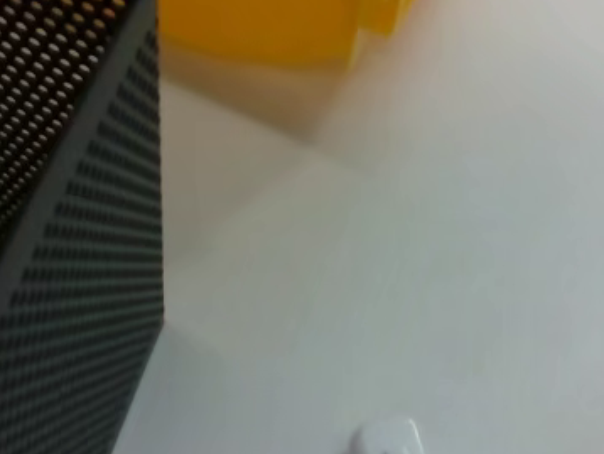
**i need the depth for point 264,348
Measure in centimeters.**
About 22.8 centimeters.

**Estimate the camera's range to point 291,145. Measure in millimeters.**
About 258 millimeters.

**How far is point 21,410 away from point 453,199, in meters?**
About 0.144 meters.

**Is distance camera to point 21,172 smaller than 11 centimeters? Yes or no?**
No.

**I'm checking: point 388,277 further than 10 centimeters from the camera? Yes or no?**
Yes.

